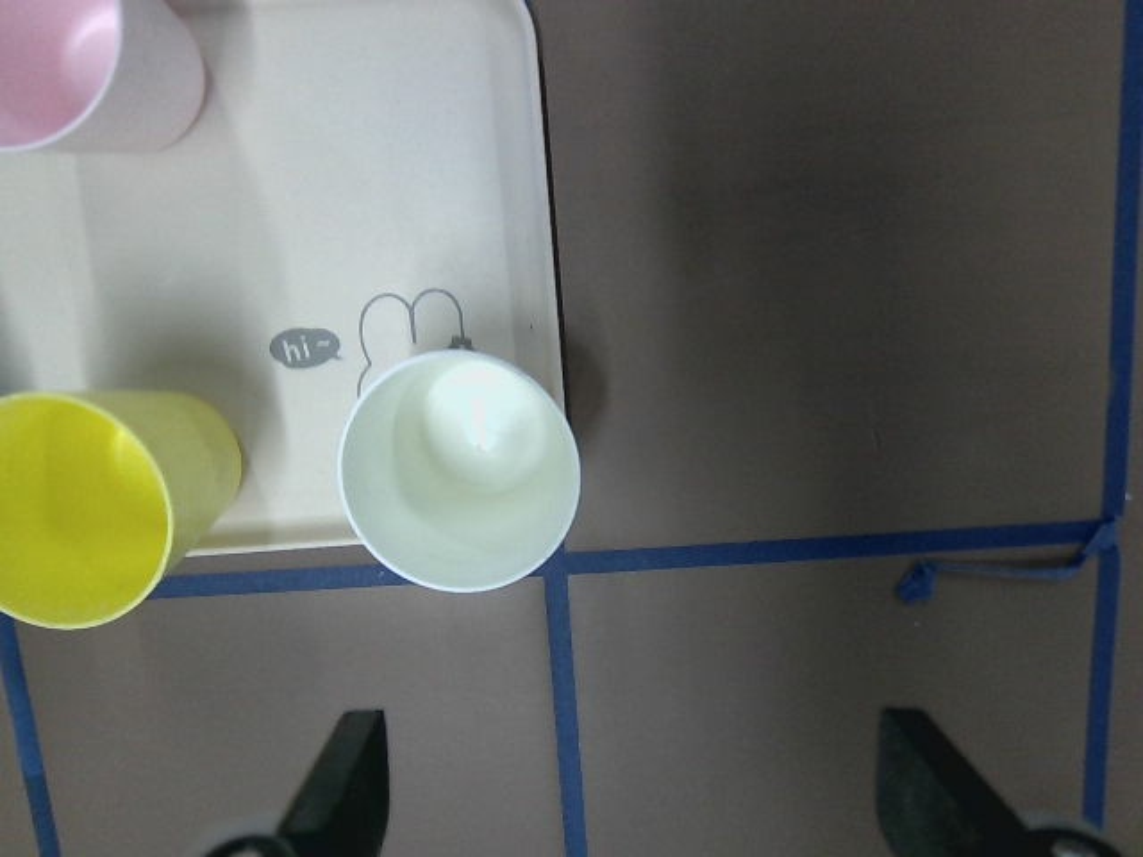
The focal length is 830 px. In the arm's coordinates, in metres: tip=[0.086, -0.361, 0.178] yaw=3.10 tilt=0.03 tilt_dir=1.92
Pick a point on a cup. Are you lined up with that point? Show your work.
Cup: at (116, 481)
Going straight down, the gripper lands at: (603, 503)
Gap right in the image ≈ -0.188 m
Gap up in the image ≈ 0.019 m
Image right, in the arm's axes = (cos(yaw), sin(yaw)) = (cos(3.10), sin(3.10)) = (-0.999, 0.042)
Image up, in the arm's axes = (-sin(yaw), cos(yaw)) = (-0.042, -0.999)
Move = gap right × image right + gap up × image up = -0.188 × (-0.999, 0.042) + 0.019 × (-0.042, -0.999) = (0.187, -0.027) m
New position = tip + move = (0.086, -0.361) + (0.187, -0.027) = (0.273, -0.388) m
Length of the move = √(0.187² + (-0.027)²) = 0.189 m
Lined up (within 0.02 m)? 0.189 ≥ 0.02, so no
